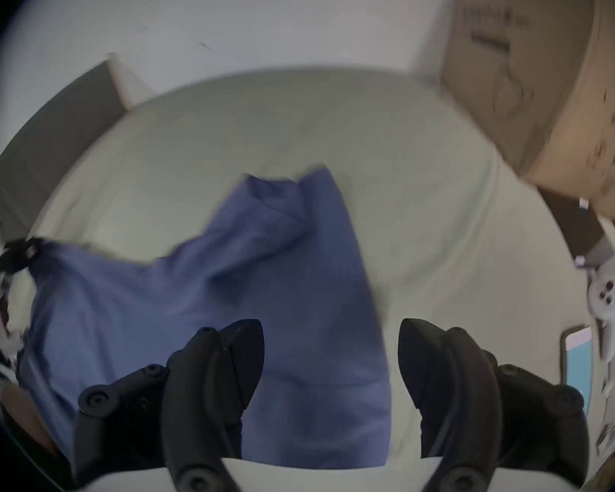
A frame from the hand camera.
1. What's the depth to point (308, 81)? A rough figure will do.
about 45 centimetres
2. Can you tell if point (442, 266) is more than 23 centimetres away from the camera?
no
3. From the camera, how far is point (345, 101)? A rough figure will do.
about 36 centimetres
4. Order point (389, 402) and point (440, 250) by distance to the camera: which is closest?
point (389, 402)
